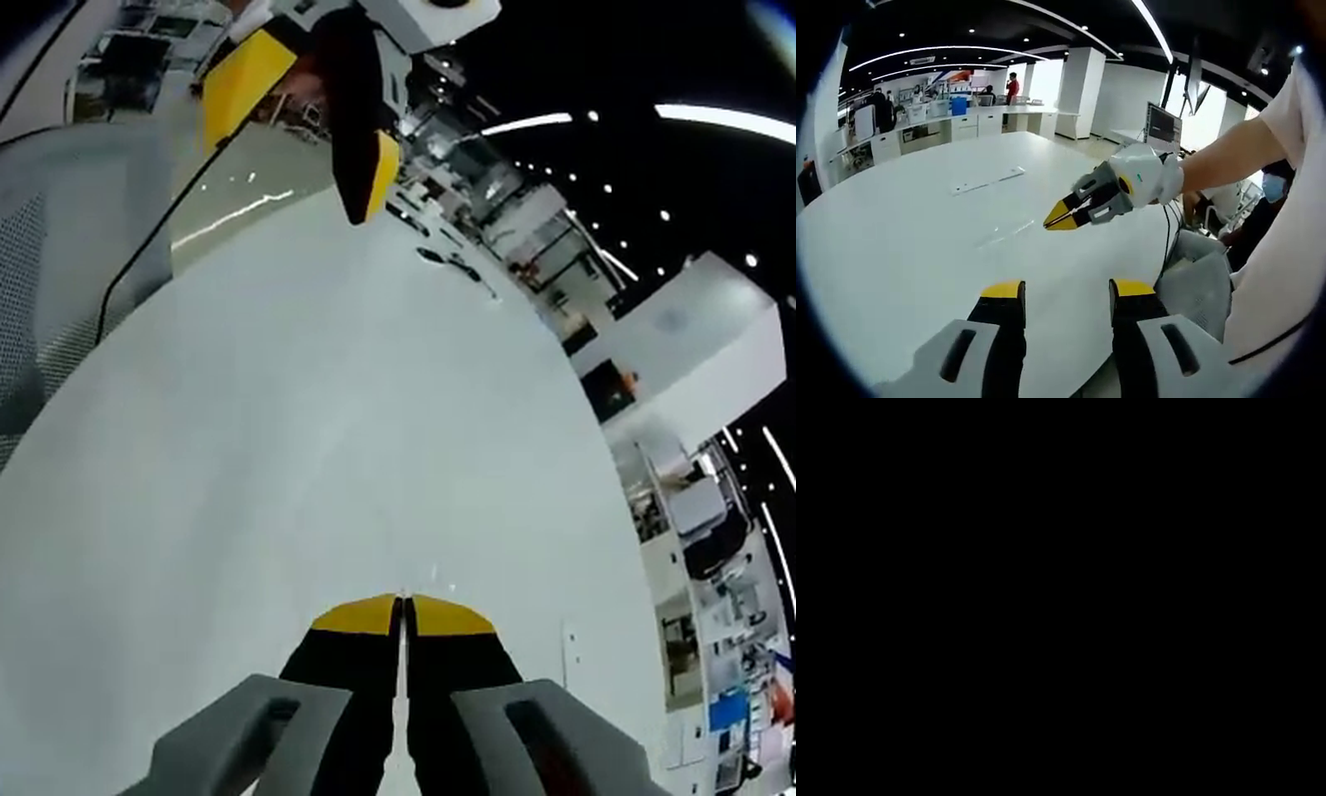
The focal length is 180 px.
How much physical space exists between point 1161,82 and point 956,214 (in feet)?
16.02

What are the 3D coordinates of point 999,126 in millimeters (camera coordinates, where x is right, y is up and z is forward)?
(-1044, 1154, 2450)

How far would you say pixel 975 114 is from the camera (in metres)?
2.07

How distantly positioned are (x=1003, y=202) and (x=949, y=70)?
699.6cm

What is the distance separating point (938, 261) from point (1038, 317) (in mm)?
232

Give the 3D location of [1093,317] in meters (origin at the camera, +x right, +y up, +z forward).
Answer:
(0.050, -0.208, 0.257)

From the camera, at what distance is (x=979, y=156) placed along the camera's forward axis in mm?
741

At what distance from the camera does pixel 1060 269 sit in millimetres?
340

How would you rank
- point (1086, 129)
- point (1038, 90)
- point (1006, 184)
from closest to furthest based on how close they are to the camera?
1. point (1006, 184)
2. point (1086, 129)
3. point (1038, 90)

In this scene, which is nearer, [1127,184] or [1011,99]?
[1127,184]

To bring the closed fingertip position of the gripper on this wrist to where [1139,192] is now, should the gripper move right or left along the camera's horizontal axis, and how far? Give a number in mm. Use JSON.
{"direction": "right", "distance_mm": 86}

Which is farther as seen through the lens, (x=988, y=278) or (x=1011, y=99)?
(x=1011, y=99)

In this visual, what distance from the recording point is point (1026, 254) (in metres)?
0.36

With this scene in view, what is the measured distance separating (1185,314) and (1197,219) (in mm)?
1622

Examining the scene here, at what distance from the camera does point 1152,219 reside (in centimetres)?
54.7

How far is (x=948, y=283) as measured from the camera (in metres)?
0.25

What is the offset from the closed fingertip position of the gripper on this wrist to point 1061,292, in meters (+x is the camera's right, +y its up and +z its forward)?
(-0.004, -0.121, 0.170)

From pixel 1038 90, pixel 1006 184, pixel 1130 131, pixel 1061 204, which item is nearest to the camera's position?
pixel 1061 204

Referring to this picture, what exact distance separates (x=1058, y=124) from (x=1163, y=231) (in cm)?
403.4

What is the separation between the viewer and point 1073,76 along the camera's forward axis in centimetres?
349.1

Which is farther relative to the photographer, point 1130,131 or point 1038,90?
point 1038,90

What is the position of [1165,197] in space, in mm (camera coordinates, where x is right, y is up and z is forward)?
(118, 2, 184)

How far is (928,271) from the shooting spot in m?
0.25

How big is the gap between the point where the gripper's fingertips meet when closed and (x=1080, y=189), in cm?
14.4

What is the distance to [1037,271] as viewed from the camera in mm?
322

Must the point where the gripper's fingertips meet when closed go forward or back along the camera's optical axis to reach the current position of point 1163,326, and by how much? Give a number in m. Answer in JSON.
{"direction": "back", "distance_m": 0.077}

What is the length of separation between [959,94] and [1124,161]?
6.64 metres
